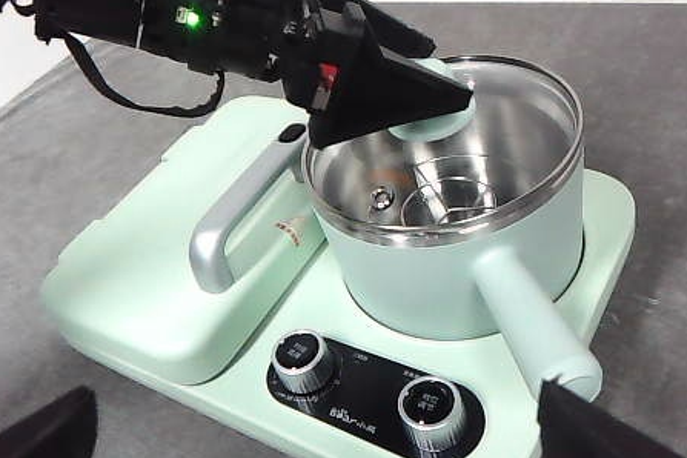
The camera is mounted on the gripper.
The physical width of the knob seen at (429, 403) comes out to 3 cm.
The lid seen at (408, 185) lies at roughly 41 cm from the camera.
